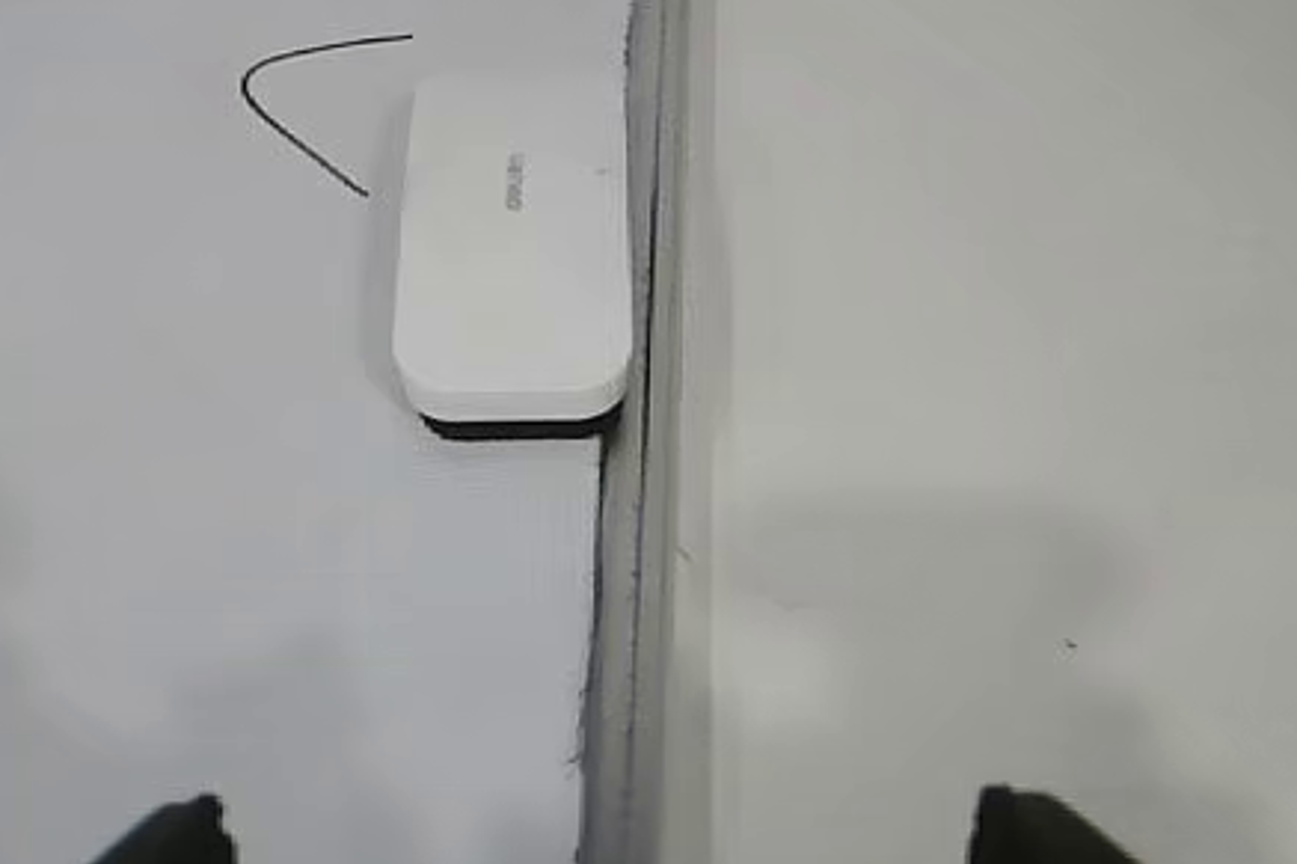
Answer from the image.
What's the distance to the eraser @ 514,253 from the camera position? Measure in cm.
Looking through the camera, the eraser @ 514,253 is about 40 cm away.
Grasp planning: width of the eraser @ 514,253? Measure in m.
The width across the eraser @ 514,253 works out to 0.06 m.
